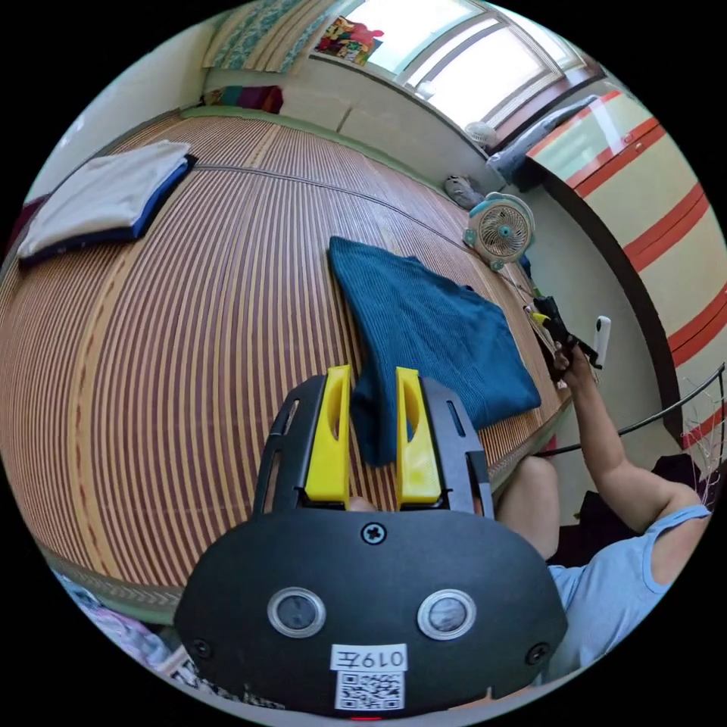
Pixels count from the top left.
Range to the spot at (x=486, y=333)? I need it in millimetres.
approx. 500 mm
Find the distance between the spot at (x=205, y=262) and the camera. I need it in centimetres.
approx. 20.8 cm
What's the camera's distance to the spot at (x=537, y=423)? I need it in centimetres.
approx. 51.8 cm
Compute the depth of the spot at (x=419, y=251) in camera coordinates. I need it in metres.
approx. 0.492 m
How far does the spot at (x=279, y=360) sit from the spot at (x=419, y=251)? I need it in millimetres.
approx. 460 mm
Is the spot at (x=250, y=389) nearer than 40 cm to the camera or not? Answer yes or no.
yes
